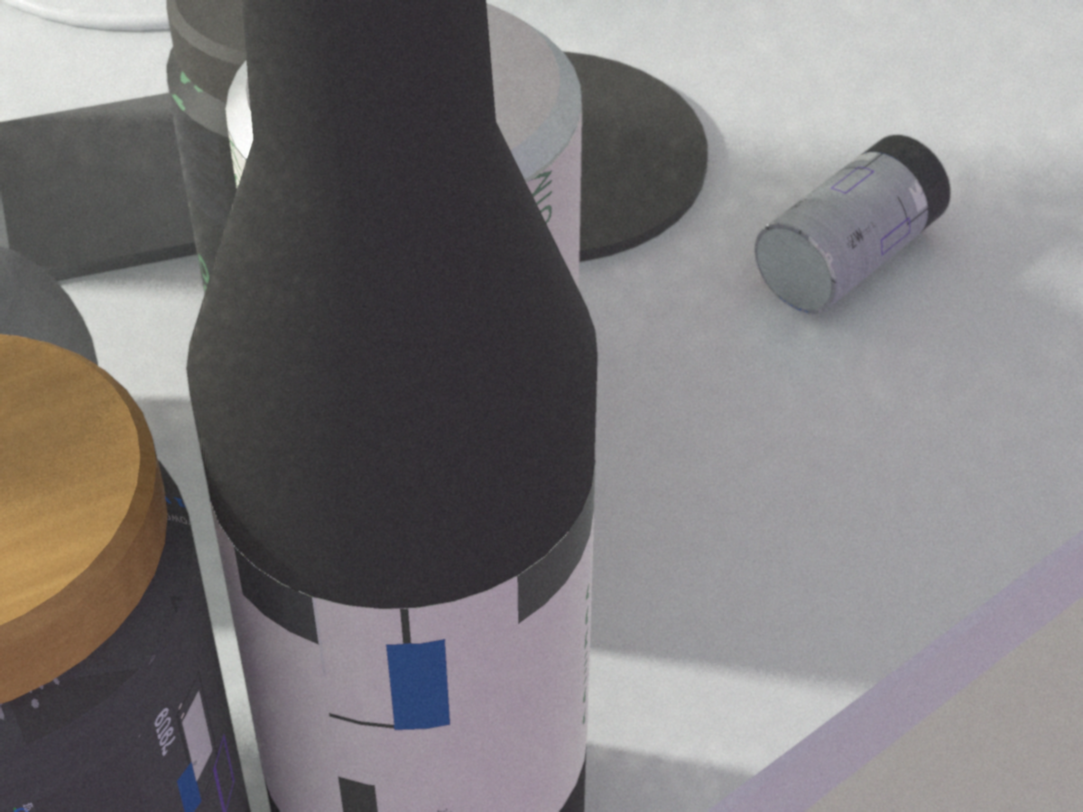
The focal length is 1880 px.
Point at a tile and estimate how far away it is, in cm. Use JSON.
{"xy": [96, 188], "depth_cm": 50.9}
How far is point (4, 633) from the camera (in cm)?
24.7
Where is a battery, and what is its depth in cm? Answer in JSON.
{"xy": [852, 223], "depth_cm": 46.8}
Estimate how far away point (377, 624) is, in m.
0.273
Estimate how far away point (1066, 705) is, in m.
1.534
